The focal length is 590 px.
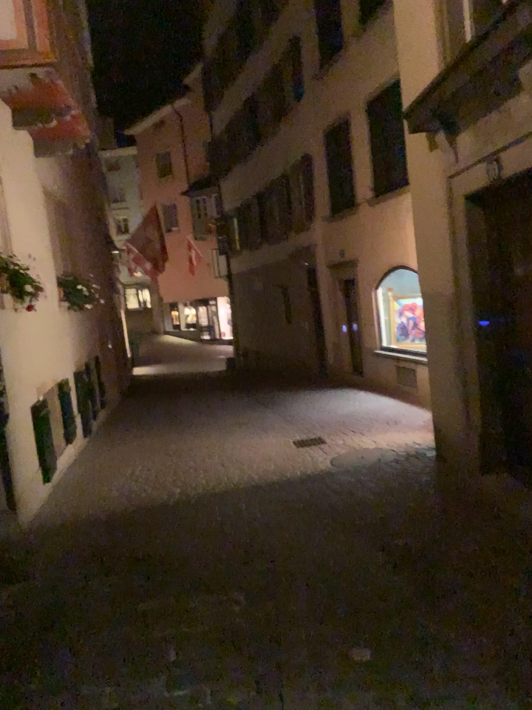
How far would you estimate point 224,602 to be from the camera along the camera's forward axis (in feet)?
10.8

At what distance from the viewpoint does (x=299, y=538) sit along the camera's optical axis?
4188 millimetres

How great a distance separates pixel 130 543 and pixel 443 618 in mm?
2452

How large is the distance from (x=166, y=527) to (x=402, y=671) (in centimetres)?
265

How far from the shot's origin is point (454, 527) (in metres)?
4.02

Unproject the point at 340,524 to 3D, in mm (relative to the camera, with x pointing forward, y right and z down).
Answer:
(4344, 558, 1298)

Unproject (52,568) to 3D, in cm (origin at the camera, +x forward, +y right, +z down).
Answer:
(405, -145, 152)

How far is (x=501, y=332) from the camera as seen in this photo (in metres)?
4.77

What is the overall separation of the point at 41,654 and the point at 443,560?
7.45ft

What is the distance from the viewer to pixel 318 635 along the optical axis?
2844 millimetres

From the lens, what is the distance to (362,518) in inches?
174

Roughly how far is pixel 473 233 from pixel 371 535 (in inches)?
94.7

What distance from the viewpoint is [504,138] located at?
3.83m

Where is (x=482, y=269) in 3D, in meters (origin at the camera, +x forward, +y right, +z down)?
(4.66, 1.71, -0.61)

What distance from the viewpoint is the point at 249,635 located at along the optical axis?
292cm

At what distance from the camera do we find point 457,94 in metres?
4.14
